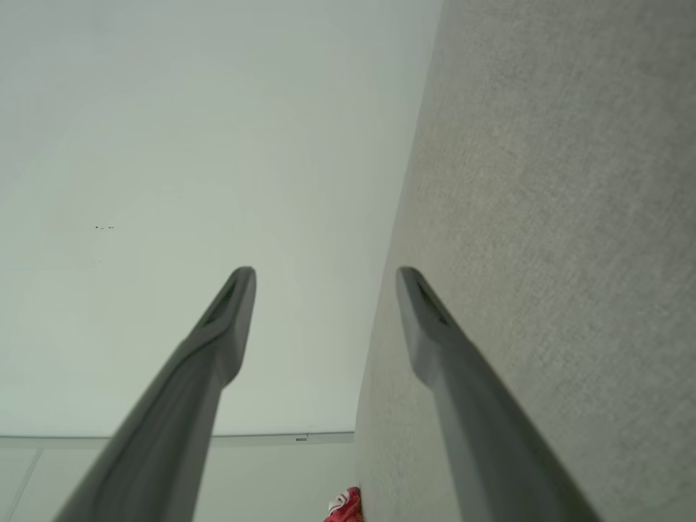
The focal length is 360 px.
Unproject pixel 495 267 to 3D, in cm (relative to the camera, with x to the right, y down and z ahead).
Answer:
(8.8, 0.4, 21.9)

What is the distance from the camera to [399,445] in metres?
0.394

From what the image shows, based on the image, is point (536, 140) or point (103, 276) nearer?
point (536, 140)

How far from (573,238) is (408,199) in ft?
0.785

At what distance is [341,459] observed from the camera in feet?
3.575

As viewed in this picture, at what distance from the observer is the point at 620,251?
0.143 m

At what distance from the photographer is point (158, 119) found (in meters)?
0.542

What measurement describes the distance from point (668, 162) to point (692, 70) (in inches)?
1.19

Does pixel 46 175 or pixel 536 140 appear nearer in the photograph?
pixel 536 140

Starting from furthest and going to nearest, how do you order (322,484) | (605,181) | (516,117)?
(322,484), (516,117), (605,181)

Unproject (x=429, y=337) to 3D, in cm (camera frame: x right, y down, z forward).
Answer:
(1.8, 1.7, 8.1)

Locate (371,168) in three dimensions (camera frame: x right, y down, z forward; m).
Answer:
(0.041, -0.165, 0.632)

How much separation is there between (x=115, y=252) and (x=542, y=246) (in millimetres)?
756

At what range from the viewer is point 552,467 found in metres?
0.057

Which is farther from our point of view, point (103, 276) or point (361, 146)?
point (103, 276)

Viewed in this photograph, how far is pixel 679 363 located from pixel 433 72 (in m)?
0.294

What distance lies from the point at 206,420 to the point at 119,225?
28.19 inches

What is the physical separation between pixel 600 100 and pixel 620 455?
146 millimetres

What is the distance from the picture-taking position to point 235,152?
58.8cm

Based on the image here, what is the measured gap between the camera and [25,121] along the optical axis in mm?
521

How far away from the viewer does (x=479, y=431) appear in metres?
0.063

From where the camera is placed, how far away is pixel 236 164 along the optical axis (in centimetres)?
60.0

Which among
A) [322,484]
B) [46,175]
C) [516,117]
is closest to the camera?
[516,117]
